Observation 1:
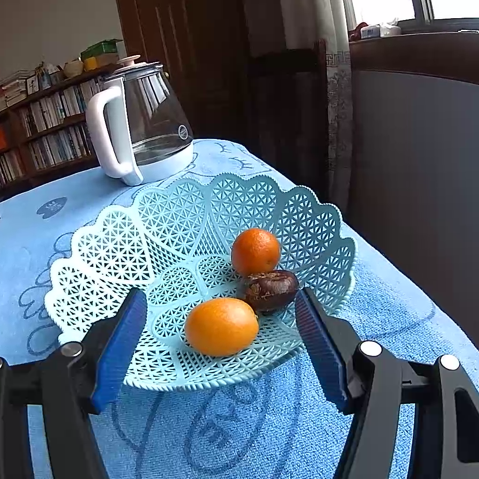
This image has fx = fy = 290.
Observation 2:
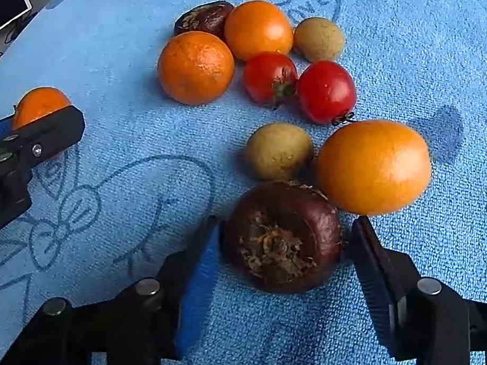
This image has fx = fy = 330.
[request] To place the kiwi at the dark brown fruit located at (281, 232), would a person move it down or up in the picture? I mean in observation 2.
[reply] Down
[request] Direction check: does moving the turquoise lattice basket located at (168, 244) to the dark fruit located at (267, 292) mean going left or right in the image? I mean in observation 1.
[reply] Right
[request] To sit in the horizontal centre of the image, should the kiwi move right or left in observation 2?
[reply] Left
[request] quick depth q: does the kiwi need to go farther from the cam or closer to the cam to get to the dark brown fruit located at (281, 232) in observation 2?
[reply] Closer
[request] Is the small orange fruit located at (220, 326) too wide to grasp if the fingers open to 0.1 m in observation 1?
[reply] No
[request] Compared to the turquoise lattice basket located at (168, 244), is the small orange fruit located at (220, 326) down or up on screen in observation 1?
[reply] Down
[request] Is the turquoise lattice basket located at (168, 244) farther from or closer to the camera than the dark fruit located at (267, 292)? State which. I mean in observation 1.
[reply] Farther
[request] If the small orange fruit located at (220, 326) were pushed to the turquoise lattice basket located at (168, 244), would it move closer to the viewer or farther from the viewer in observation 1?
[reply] Farther
